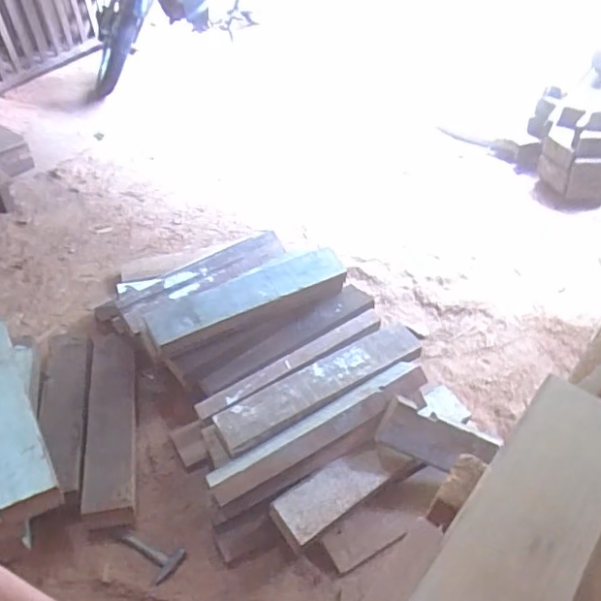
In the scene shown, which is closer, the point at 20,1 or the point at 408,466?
the point at 408,466

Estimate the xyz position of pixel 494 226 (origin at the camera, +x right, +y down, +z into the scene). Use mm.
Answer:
(697, -263, 2004)

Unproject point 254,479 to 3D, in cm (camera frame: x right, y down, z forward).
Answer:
(-9.6, 37.8, 117.7)

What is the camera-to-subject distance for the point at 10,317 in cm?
171.5

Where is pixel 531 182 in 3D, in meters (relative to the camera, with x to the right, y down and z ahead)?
(0.877, -0.443, 2.121)

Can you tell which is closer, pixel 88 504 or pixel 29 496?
pixel 29 496

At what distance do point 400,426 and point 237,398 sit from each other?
0.398 meters

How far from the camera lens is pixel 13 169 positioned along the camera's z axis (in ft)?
6.827

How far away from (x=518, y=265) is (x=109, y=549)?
1485 millimetres

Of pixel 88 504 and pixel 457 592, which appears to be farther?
pixel 88 504

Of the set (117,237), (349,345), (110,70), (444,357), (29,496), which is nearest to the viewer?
(29,496)

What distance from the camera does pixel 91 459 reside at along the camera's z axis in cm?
128.5

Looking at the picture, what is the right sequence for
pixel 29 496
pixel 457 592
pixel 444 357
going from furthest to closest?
pixel 444 357 → pixel 29 496 → pixel 457 592

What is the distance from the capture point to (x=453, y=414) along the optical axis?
4.327 ft

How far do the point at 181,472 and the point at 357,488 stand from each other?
1.429ft

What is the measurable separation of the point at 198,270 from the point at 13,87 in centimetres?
143.6

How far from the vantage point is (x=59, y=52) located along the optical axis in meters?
2.496

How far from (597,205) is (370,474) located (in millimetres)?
1447

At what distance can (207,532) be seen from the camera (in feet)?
4.160

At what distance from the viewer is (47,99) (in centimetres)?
245.4

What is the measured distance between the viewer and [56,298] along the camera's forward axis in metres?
1.770

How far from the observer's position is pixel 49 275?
1863 mm

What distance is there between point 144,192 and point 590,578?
6.372 ft
